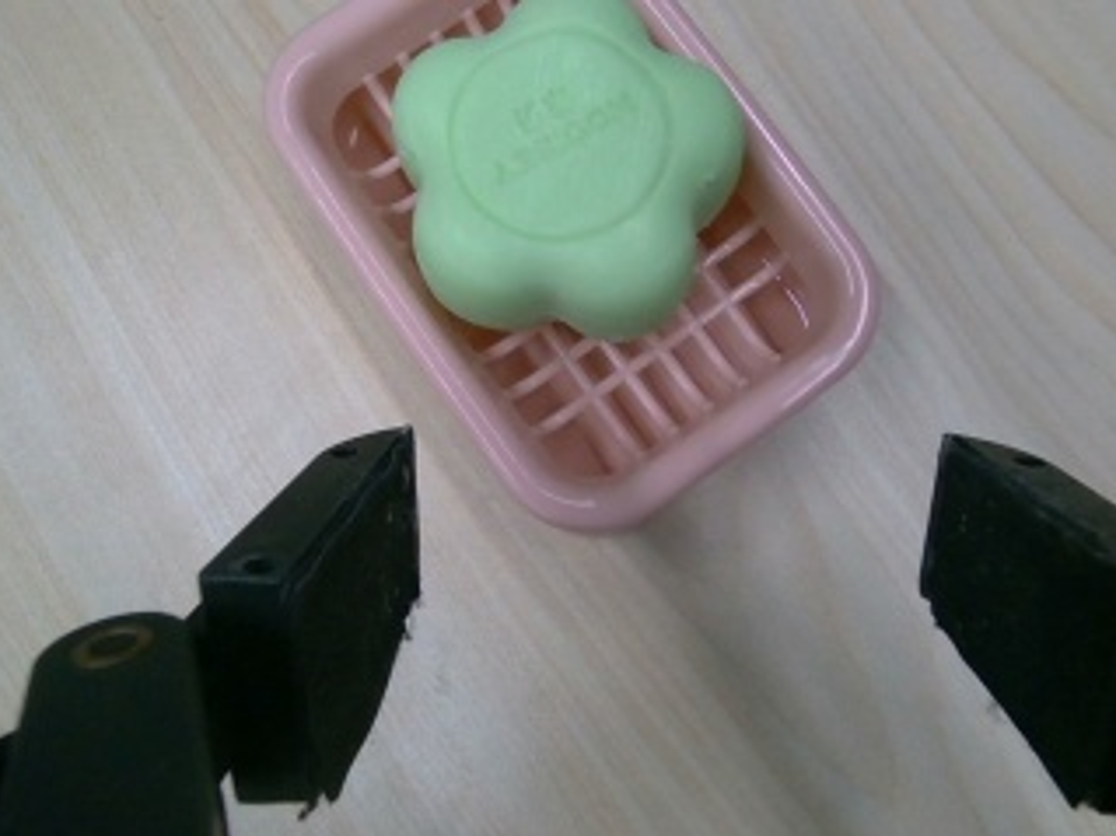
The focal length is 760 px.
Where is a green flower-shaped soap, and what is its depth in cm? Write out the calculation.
Position in the image: (564, 162)
Edge pixels: (404, 171), (739, 171)
Apparent span = 739 - 404 = 335 px
Physical span ≈ 6.1 cm
Depth = focal length × physical span / apparent span = 760 × 6.1 / 335 = 13.8 cm
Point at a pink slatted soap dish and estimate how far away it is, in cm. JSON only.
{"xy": [764, 376], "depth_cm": 15.4}
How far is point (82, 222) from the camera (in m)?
0.188
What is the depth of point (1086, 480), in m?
0.176
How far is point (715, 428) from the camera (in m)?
0.147
